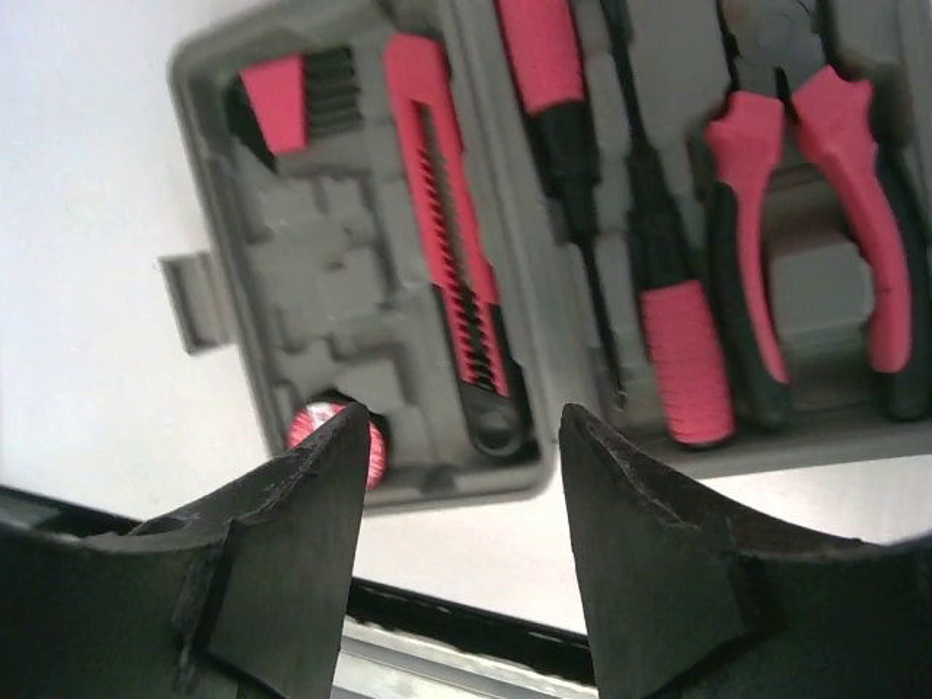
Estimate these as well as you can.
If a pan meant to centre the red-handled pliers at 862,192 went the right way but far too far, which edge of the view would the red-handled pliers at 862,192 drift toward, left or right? left
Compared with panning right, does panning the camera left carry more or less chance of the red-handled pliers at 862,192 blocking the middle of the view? less
